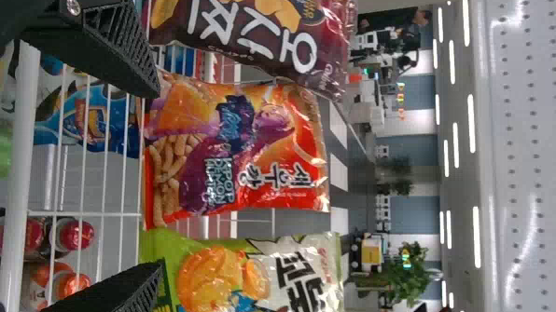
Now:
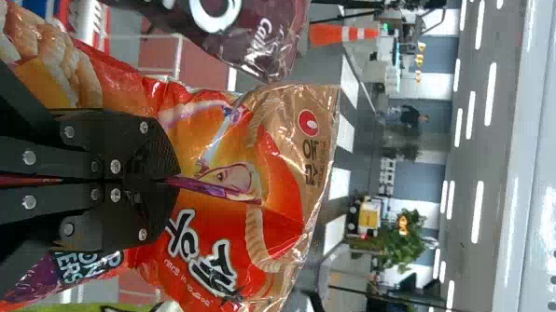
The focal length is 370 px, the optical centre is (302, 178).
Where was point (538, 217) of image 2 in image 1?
[496, 152]
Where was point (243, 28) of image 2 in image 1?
[318, 69]
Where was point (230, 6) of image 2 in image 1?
[311, 58]
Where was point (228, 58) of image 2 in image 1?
[310, 87]
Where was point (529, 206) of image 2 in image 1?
[490, 146]
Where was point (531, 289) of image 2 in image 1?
[498, 191]
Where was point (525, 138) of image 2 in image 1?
[482, 111]
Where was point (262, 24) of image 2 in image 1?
[327, 67]
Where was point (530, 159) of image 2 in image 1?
[486, 122]
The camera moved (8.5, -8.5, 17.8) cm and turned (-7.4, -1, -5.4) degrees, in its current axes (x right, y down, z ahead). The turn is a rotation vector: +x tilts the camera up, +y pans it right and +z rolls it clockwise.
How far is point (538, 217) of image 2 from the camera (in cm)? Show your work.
Same point in image 1: (496, 152)
Lens distortion: small
With the camera's turn undone = (496, 152) rotated by (7.4, 1, 5.4) degrees = (511, 122)
Shift in y = 122 - 217 = -95 px
Pixels from centre = 122 - 178 = -56 px
Depth = (focal length * move down - pixels from centre * move ahead) / shift = (370 * (-8.5) - (-56) * 17.8) / (-95) = (-3145 - (-996.8)) / (-95) = -2148.2 / (-95) = 22.6 cm
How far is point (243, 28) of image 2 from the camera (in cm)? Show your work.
Same point in image 1: (318, 69)
Lens distortion: small
With the camera's turn undone = (318, 69) rotated by (7.4, 1, 5.4) degrees = (338, 17)
Shift in x = 338 - 243 = 95 px
Pixels from centre = 338 - 302 = 36 px
Depth = (focal length * move right - pixels from centre * move ahead) / shift = (370 * 8.5 - 36 * 17.8) / 95 = (3145 - 640.8) / 95 = 2504.2 / 95 = 26.4 cm
